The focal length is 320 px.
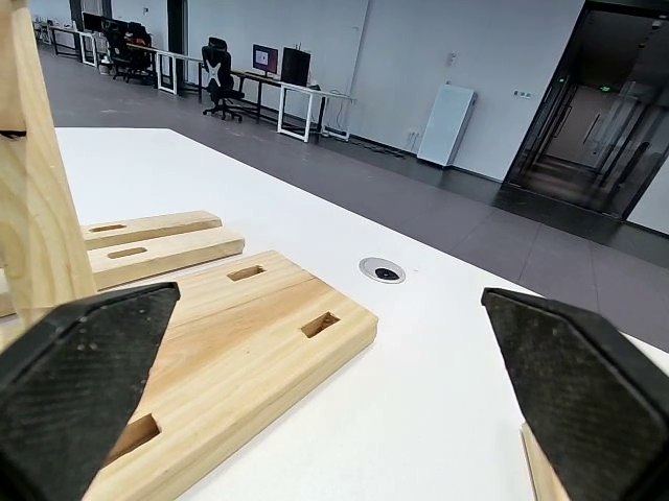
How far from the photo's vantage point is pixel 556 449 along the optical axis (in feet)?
0.21

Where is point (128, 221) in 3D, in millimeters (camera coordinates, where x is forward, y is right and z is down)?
(327, -211, -50)

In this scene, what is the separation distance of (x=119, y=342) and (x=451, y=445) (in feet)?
0.66

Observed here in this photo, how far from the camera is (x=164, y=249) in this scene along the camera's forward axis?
0.974ft

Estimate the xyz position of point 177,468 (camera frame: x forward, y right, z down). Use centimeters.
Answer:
(14.4, -7.1, 9.0)

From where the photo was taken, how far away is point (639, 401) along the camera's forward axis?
1.89 inches

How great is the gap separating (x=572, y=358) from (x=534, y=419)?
0.065 feet

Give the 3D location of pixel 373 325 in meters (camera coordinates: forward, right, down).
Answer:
(0.252, 0.032, 0.044)

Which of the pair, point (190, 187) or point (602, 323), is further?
point (190, 187)

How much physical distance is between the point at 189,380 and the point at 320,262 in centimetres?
21.2

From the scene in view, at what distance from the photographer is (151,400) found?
0.537 feet

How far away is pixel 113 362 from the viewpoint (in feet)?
0.22

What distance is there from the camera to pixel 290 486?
0.16 m

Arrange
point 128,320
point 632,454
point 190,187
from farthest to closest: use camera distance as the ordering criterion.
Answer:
1. point 190,187
2. point 128,320
3. point 632,454

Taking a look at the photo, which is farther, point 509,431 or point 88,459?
point 509,431

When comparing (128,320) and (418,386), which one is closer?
(128,320)

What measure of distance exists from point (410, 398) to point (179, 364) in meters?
0.15

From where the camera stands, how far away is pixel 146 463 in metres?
0.14

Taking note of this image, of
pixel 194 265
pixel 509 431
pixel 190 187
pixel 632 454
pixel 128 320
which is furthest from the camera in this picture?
pixel 190 187

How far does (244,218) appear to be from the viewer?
426 millimetres

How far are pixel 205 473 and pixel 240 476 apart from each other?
17mm

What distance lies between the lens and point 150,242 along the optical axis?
303mm
